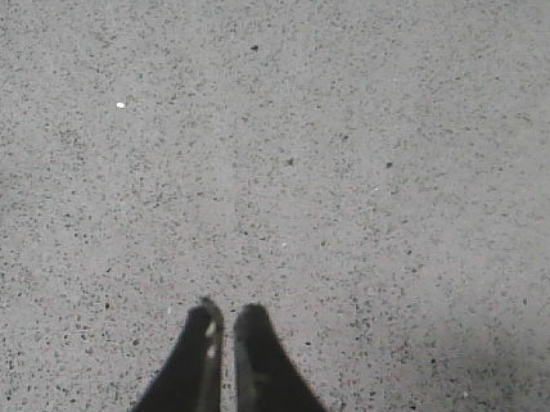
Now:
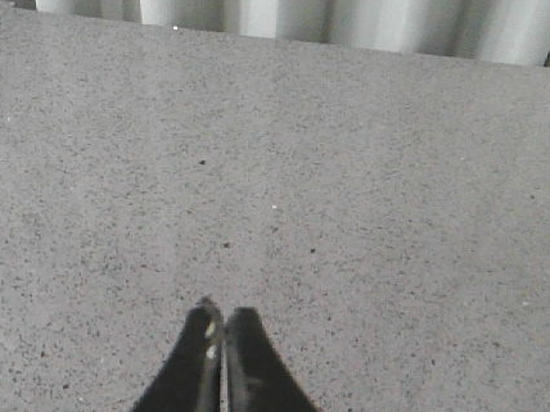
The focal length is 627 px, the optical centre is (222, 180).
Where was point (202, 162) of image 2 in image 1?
[254, 47]
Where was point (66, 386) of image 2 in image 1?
[136, 342]
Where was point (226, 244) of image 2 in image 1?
[290, 161]
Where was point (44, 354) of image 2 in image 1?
[109, 306]
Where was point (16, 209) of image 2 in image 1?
[51, 126]
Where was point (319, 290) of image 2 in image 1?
[398, 217]
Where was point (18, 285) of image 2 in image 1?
[70, 224]
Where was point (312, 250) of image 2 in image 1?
[389, 164]
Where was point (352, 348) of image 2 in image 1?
[436, 288]
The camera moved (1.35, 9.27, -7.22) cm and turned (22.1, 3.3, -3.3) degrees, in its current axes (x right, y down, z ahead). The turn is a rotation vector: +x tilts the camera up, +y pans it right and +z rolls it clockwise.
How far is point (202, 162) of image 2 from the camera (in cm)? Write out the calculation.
In image 1: (254, 47)
Lens distortion: small
Corrected for the turn = (254, 47) rotated by (-22.1, -3.3, 3.3) degrees = (218, 293)
Shift in y = 293 − 162 = 131 px
Pixels from centre = 293 − 180 = 113 px
Depth = (focal length × move down − pixels from centre × move ahead) / shift = (627 × 9.27 − 113 × (-7.22)) / 131 = (5812.29 − (-815.86)) / 131 = 6628.15 / 131 = 50.6 cm
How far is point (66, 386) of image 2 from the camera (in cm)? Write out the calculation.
In image 1: (136, 342)
Lens distortion: small
Corrected for the turn = (136, 342) rotated by (-22.1, -3.3, 3.3) degrees = (57, 641)
Shift in y = 641 − 386 = 255 px
Pixels from centre = 641 − 180 = 461 px
Depth = (focal length × move down − pixels from centre × move ahead) / shift = (627 × 9.27 − 461 × (-7.22)) / 255 = (5812.29 − (-3328.42)) / 255 = 9140.71 / 255 = 35.8 cm
